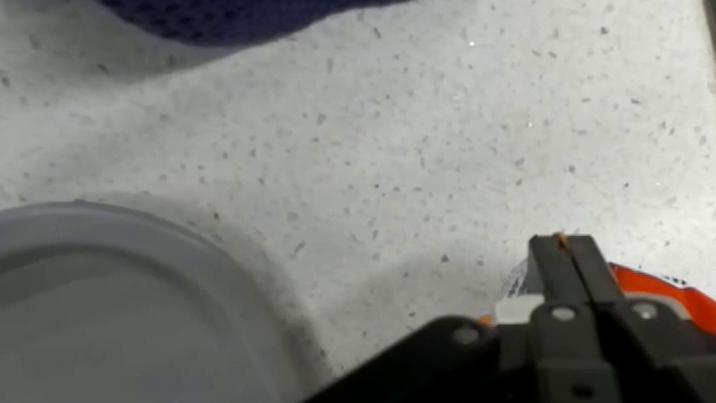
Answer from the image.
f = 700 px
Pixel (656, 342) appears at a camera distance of 11 centimeters.
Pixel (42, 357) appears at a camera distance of 23 centimeters.
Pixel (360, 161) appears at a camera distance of 21 centimeters.
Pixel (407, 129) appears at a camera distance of 21 centimeters.
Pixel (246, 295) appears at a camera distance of 21 centimeters.
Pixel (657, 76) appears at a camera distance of 21 centimeters.
